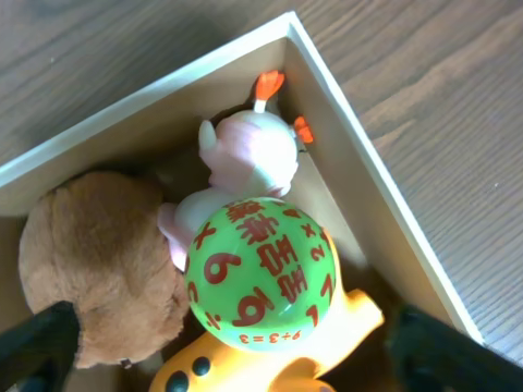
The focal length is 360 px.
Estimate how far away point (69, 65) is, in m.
0.26
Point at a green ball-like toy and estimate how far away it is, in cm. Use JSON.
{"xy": [260, 277], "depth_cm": 11.7}
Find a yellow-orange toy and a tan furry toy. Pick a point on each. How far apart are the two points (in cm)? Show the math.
Yellow-orange toy: pixel (211, 368), depth ≈ 17.0 cm
Tan furry toy: pixel (96, 262), depth ≈ 16.1 cm
Offset in the image plane ≈ 7.4 cm
Depth offset = 17.0 - 16.1 = 0.9 cm
Total distance = √(offset in the image plane² + depth offset²) = √(7.4² + 0.9²) = 7.5 cm
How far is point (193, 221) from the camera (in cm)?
17.8
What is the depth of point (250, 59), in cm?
15.9
